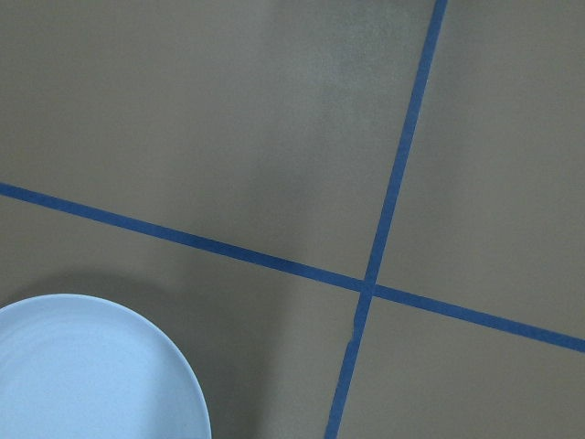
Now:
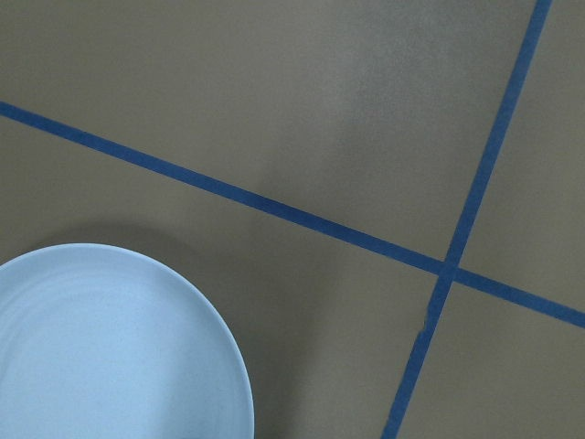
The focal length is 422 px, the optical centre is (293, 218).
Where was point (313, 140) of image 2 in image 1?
[247, 188]
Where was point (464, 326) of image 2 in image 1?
[385, 332]
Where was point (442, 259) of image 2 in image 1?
[362, 278]
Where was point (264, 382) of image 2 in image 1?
[222, 399]
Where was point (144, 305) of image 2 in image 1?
[112, 343]
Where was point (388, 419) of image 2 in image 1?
[329, 419]
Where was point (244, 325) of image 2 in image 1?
[200, 351]
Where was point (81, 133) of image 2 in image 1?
[46, 196]
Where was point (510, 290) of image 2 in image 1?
[419, 299]
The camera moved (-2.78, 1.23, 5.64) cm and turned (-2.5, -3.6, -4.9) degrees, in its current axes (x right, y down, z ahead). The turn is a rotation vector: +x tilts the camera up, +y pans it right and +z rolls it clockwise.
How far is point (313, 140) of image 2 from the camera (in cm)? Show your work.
In image 1: (247, 188)
Lens distortion: small
Corrected for the turn = (247, 188) rotated by (2.5, 3.6, 4.9) degrees = (277, 167)
Parallax in x = 277 - 313 = -36 px
Pixels from centre = 277 - 293 = -16 px
Depth = (focal length × move right - pixels from centre × move ahead) / parallax = (422 × (-2.78) - (-16) × 5.64) / (-36) = (-1173.16 - (-90.24)) / (-36) = -1082.92 / (-36) = 30.1 cm
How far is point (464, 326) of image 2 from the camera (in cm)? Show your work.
In image 1: (385, 332)
Lens distortion: small
Corrected for the turn = (385, 332) rotated by (2.5, 3.6, 4.9) degrees = (403, 323)
Parallax in x = 403 - 464 = -61 px
Pixels from centre = 403 - 293 = 110 px
Depth = (focal length × move right - pixels from centre × move ahead) / parallax = (422 × (-2.78) - 110 × 5.64) / (-61) = (-1173.16 - 620.4) / (-61) = -1793.56 / (-61) = 29.4 cm
